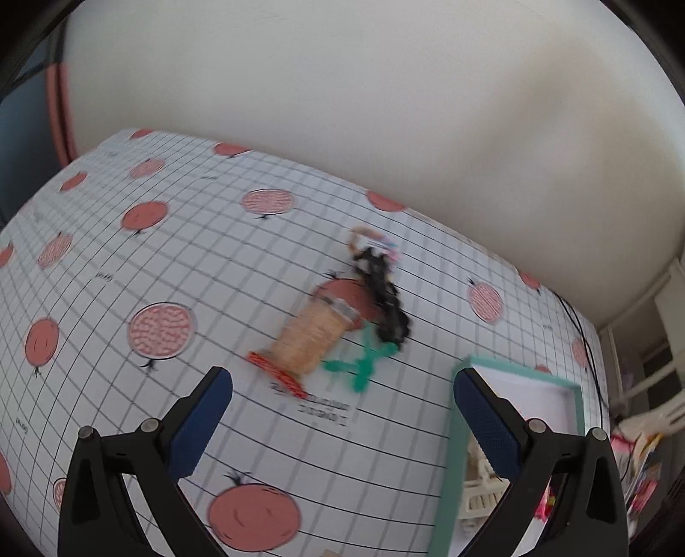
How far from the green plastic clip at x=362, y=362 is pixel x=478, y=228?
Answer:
Roughly 34.0 centimetres.
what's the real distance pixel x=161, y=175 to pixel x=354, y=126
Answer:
Roughly 31.9 centimetres.
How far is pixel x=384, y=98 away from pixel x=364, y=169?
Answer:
Roughly 12.9 centimetres.
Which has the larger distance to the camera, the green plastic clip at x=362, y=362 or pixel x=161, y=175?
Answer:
Pixel x=161, y=175.
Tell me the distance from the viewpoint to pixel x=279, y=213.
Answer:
Roughly 31.3 centimetres.
